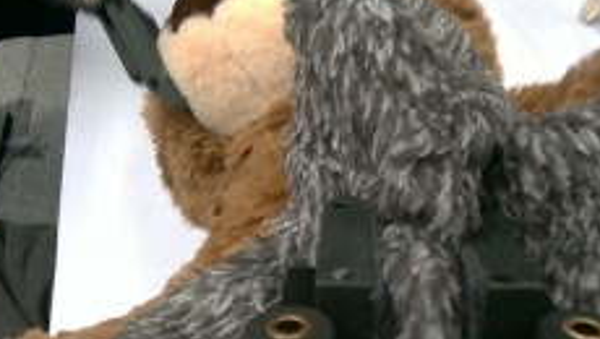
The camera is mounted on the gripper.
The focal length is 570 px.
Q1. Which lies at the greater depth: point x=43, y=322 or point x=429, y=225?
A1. point x=43, y=322

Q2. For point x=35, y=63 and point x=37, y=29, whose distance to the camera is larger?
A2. point x=35, y=63

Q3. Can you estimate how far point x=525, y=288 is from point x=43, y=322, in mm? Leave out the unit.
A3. 368

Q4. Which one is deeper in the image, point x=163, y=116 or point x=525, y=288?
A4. point x=163, y=116

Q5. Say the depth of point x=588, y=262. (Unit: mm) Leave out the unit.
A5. 88

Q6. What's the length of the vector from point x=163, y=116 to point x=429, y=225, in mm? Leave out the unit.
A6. 139

